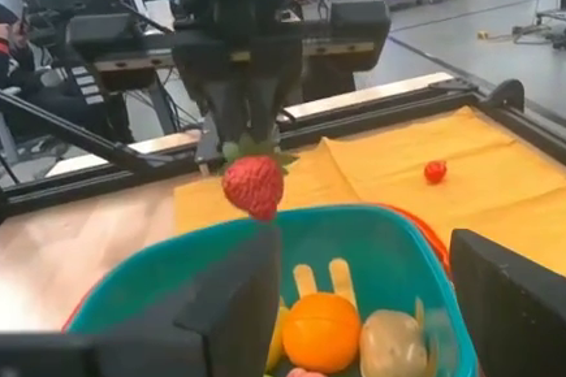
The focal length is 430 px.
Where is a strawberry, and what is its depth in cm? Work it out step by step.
Position in the image: (255, 170)
Endpoints: (226, 168), (283, 187)
Apparent span = sqrt((283 - 226)^2 + (187 - 168)^2) = 60 px
True span: about 3.1 cm
Distance = focal length * true span / apparent span = 430 * 3.1 / 60 = 22.2 cm
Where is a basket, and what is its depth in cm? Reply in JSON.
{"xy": [362, 234], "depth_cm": 29.4}
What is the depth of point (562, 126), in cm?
218.3
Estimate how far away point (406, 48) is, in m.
3.857
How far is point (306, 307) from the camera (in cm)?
28.1
